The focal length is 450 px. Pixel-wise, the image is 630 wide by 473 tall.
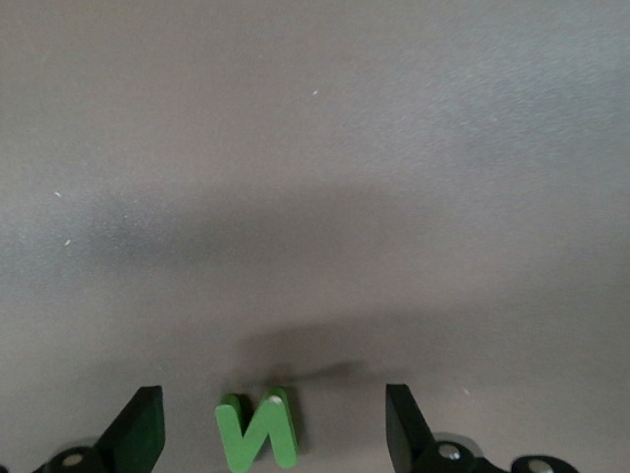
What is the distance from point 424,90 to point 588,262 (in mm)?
91

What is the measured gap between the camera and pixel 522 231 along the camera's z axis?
17.2cm

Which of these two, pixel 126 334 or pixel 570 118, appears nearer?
pixel 570 118

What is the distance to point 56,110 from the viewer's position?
0.580 feet

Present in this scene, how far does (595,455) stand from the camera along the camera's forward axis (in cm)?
18.1

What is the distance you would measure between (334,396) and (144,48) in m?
0.160

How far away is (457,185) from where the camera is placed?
17.1 cm

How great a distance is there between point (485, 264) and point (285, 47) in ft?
0.373

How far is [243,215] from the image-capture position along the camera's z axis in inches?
6.98

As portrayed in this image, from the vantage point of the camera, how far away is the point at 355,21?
16.6 cm

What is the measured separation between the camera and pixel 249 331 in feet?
0.601

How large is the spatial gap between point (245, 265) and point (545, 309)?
12.0cm

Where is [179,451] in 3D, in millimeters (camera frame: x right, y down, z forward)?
(-59, 95, 192)

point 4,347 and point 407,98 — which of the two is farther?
point 4,347

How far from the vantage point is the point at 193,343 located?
18.5 cm

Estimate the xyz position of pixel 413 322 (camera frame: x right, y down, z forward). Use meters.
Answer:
(0.039, 0.034, 0.178)

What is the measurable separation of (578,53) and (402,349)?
12.9 cm

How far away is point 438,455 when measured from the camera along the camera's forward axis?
107 mm

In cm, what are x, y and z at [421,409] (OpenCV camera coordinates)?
(4.4, 7.1, 18.3)

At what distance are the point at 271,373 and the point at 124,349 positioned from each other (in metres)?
0.064
